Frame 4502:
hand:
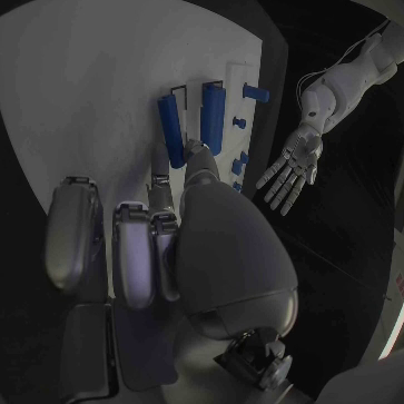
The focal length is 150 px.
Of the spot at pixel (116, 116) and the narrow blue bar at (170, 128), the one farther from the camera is the narrow blue bar at (170, 128).
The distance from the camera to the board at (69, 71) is 0.054 meters.
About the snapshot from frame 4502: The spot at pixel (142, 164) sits 0.130 meters from the camera.
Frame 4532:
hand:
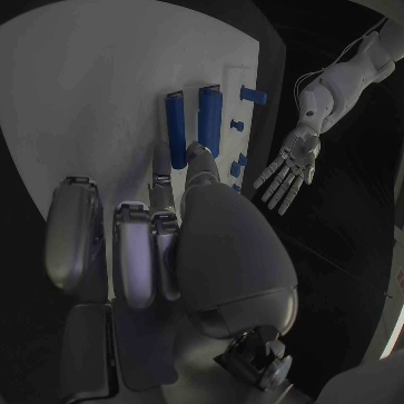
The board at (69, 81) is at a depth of 0.058 meters.
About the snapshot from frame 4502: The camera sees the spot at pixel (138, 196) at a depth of 0.139 meters.
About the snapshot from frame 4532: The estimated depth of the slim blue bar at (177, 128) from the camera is 0.124 meters.
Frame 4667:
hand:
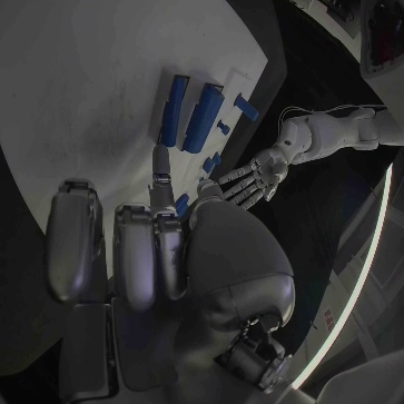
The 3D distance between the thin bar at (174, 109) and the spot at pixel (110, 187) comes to 0.089 meters.
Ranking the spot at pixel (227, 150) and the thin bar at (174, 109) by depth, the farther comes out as the spot at pixel (227, 150).
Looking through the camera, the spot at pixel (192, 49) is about 0.110 meters away.
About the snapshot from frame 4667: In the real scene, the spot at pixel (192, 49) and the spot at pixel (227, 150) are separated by 0.378 meters, point to point.
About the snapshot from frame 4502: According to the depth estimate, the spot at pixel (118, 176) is 0.113 meters from the camera.
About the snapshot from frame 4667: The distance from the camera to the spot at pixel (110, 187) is 0.135 meters.
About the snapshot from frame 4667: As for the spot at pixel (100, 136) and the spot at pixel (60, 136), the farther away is the spot at pixel (100, 136).
